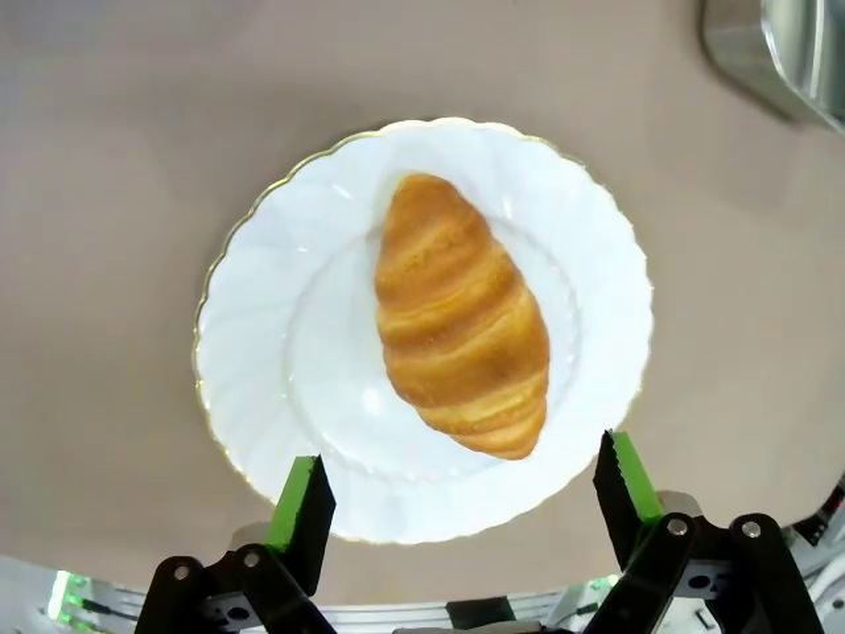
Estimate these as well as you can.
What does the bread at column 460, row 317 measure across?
I'd estimate 2.6 inches.
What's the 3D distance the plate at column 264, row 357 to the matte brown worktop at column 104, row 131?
It's about 4.8 inches.
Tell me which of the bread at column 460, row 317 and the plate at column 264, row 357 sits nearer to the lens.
Looks like the bread.
